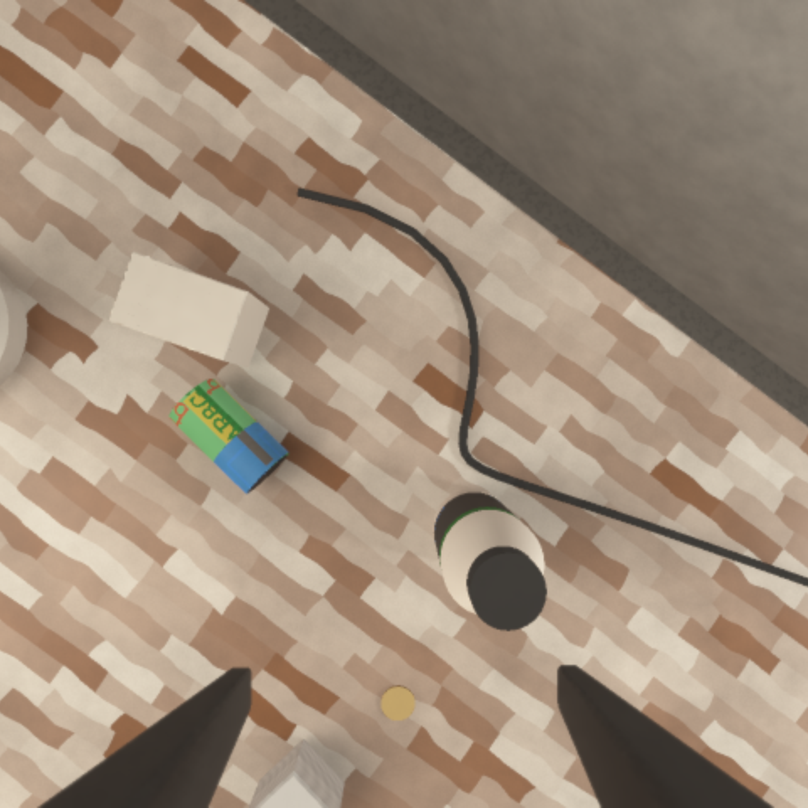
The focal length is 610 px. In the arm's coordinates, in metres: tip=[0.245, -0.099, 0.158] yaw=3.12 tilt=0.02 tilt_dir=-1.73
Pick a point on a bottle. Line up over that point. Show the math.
Bottle: at (490, 559)
Going straight down, the gripper lands at: (405, 502)
Error right in the image ≈ 0.033 m
Error up in the image ≈ -0.002 m
Image right, in the arm's axes = (cos(yaw), sin(yaw)) = (cos(3.12), sin(3.12)) = (-1.000, 0.022)
Image up, in the arm's axes = (-sin(yaw), cos(yaw)) = (-0.022, -1.000)
Move = error right · image right + error up · image up = 0.033 · (-1.000, 0.022) + (-0.002) · (-0.022, -1.000) = (-0.033, 0.003) m
Target = tip + move = (0.245, -0.099) + (-0.033, 0.003) = (0.212, -0.096) m
Length of the move = √((-0.033)² + 0.003²) = 0.033 m
Lined up before moving (within 0.02 m)? 0.033 ≥ 0.02, so no
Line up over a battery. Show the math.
Battery: at (228, 435)
Going straight down, the gripper lands at: (405, 502)
Error right in the image ≈ -0.096 m
Error up in the image ≈ 0.041 m
Image right, in the arm's axes = (cos(yaw), sin(yaw)) = (cos(3.12), sin(3.12)) = (-1.000, 0.022)
Image up, in the arm's axes = (-sin(yaw), cos(yaw)) = (-0.022, -1.000)
Move = error right · image right + error up · image up = -0.096 · (-1.000, 0.022) + 0.041 · (-0.022, -1.000) = (0.095, -0.043) m
Target = tip + move = (0.245, -0.099) + (0.095, -0.043) = (0.340, -0.142) m
Length of the move = √(0.095² + (-0.043)²) = 0.104 m
Lined up before moving (within 0.02 m)? 0.104 ≥ 0.02, so no
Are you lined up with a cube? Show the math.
Cube: at (300, 781)
Going straight down, the gripper lands at: (405, 502)
Error right in the image ≈ -0.056 m
Error up in the image ≈ -0.145 m
Image right, in the arm's axes = (cos(yaw), sin(yaw)) = (cos(3.12), sin(3.12)) = (-1.000, 0.022)
Image up, in the arm's axes = (-sin(yaw), cos(yaw)) = (-0.022, -1.000)
Move = error right · image right + error up · image up = -0.056 · (-1.000, 0.022) + (-0.145) · (-0.022, -1.000) = (0.059, 0.144) m
Target = tip + move = (0.245, -0.099) + (0.059, 0.144) = (0.304, 0.045) m
Length of the move = √(0.059² + 0.144²) = 0.156 m
Lined up (within 0.02 m)? 0.156 ≥ 0.02, so no
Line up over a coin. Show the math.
Coin: at (398, 702)
Going straight down, the gripper lands at: (405, 502)
Error right in the image ≈ -0.003 m
Error up in the image ≈ -0.119 m
Image right, in the arm's axes = (cos(yaw), sin(yaw)) = (cos(3.12), sin(3.12)) = (-1.000, 0.022)
Image up, in the arm's axes = (-sin(yaw), cos(yaw)) = (-0.022, -1.000)
Move = error right · image right + error up · image up = -0.003 · (-1.000, 0.022) + (-0.119) · (-0.022, -1.000) = (0.006, 0.119) m
Target = tip + move = (0.245, -0.099) + (0.006, 0.119) = (0.251, 0.020) m
Length of the move = √(0.006² + 0.119²) = 0.119 m
Lined up before moving (within 0.02 m)? 0.119 ≥ 0.02, so no
